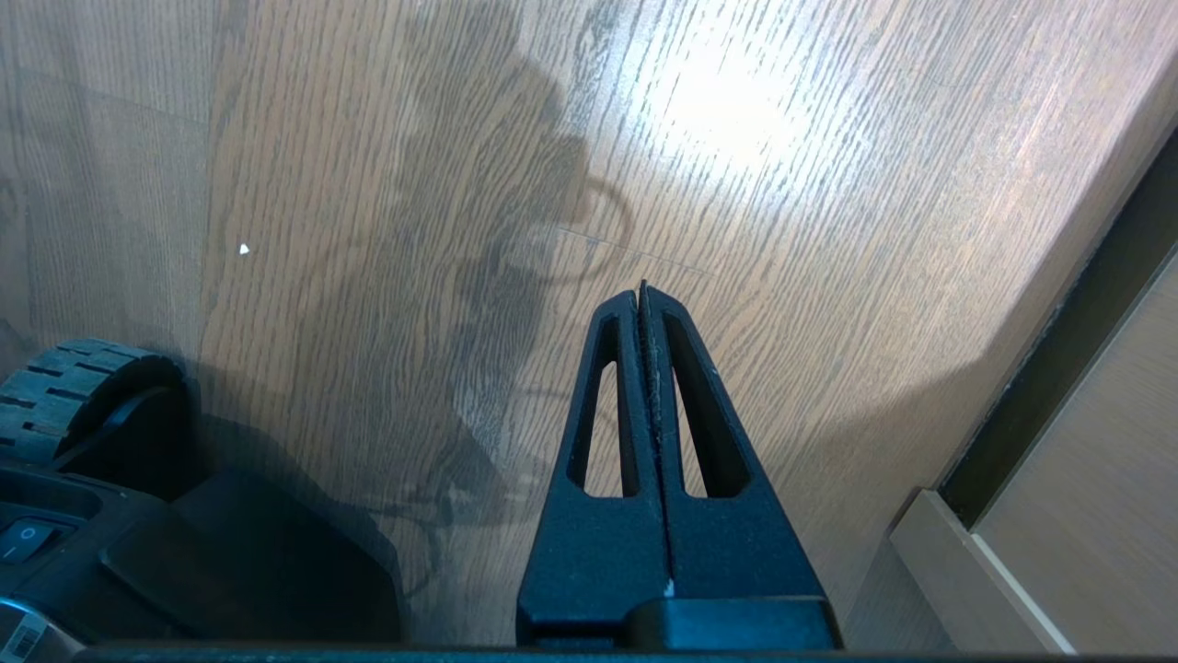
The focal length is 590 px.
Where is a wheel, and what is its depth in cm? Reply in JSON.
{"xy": [75, 383], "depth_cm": 38.0}
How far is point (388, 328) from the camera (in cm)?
46.1
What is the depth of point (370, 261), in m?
0.443
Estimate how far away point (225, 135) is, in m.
0.413
